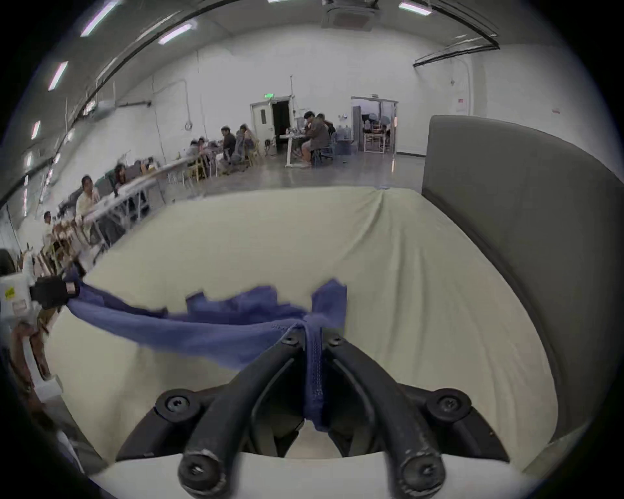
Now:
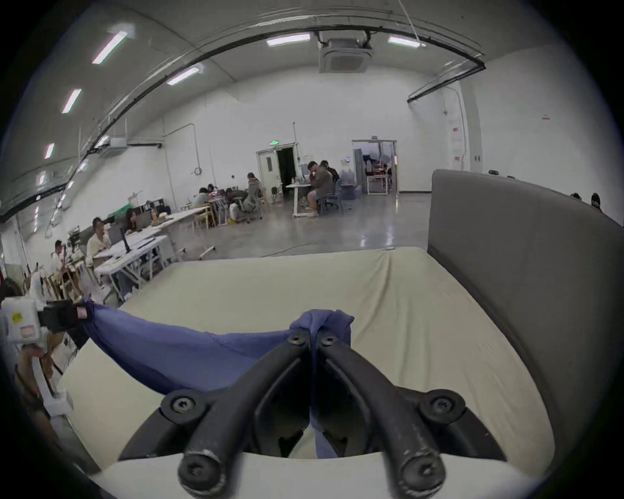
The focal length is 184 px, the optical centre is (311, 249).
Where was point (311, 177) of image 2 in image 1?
[306, 128]
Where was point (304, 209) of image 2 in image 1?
[297, 160]
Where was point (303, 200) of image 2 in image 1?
[297, 152]
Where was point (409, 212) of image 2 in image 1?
[405, 171]
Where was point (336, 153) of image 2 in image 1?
[333, 109]
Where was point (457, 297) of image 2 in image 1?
[451, 233]
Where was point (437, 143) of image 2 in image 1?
[440, 111]
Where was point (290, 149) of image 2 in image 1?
[285, 102]
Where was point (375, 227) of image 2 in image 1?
[369, 180]
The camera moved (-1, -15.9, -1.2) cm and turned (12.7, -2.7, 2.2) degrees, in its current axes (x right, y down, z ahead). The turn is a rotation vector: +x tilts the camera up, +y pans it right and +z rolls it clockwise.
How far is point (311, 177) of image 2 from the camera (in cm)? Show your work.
Same point in image 1: (306, 128)
Lens distortion: too large to triangulate
Depth ≈ 396.4 cm
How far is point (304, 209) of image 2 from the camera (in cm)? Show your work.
Same point in image 1: (297, 160)
Lens distortion: too large to triangulate
Depth ≈ 449.9 cm
